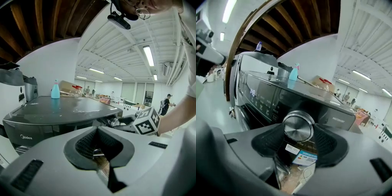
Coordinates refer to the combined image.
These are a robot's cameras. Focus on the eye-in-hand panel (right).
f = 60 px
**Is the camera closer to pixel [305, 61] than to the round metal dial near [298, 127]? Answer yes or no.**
No.

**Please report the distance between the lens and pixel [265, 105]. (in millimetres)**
Around 149 millimetres.

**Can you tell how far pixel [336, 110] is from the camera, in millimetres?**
That's 89 millimetres.

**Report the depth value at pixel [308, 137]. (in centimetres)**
Maybe 9.0 centimetres.

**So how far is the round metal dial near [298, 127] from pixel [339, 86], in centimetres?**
~689.7 centimetres

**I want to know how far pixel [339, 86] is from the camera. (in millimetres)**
Depth: 4984 millimetres.

